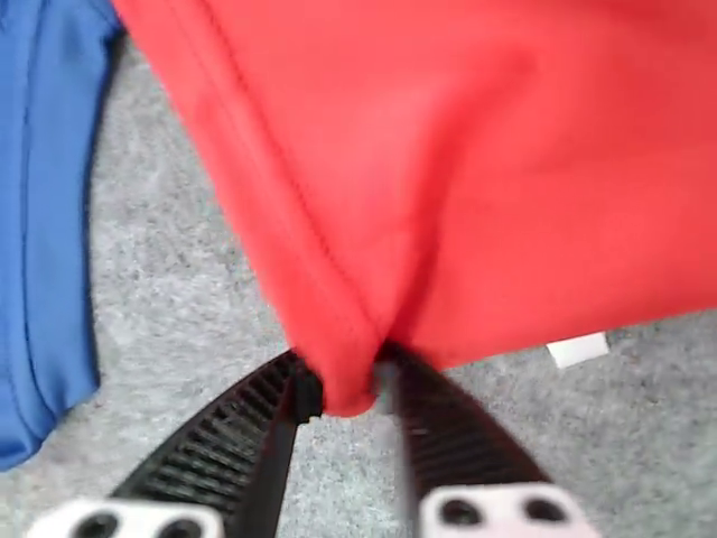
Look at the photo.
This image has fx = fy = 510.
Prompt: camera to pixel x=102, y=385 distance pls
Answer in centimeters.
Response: Around 16.1 centimeters.

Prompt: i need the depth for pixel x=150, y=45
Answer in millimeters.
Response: I'd estimate 125 millimeters.

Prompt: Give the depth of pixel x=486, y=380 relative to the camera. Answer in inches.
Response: The camera is 5.8 inches from pixel x=486, y=380.

